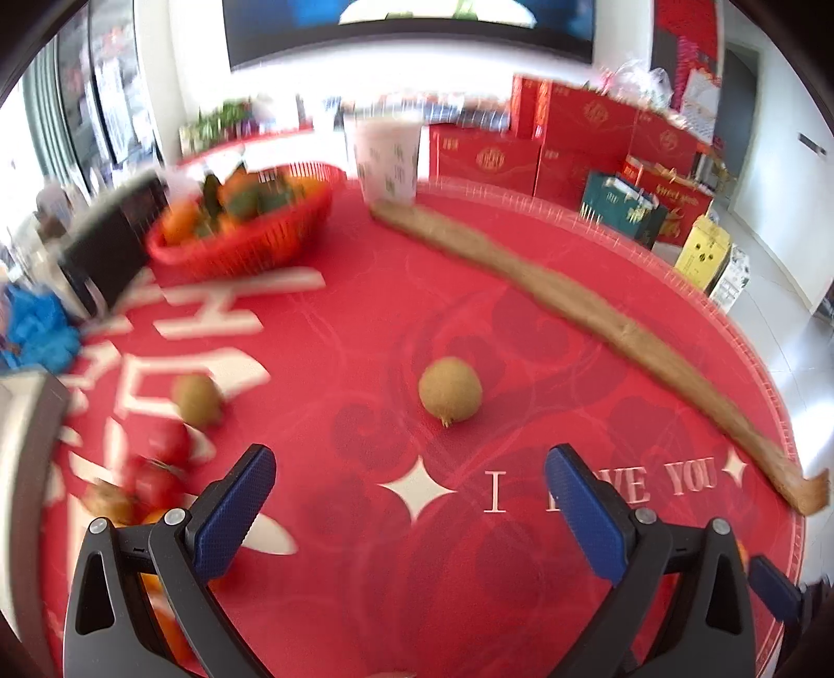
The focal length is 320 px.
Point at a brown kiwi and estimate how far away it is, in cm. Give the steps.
Position in the image: (450, 390)
Opposite edges: (438, 359), (462, 421)
Apparent size = √((462 - 438)² + (421 - 359)²) = 66 px
Actual size ≈ 2.8 cm
Distance from the camera = focal length · actual size / apparent size = 320 · 2.8 / 66 = 13.6 cm
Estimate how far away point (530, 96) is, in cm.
89.1
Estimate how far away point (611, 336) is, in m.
0.16
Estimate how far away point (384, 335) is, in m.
0.17
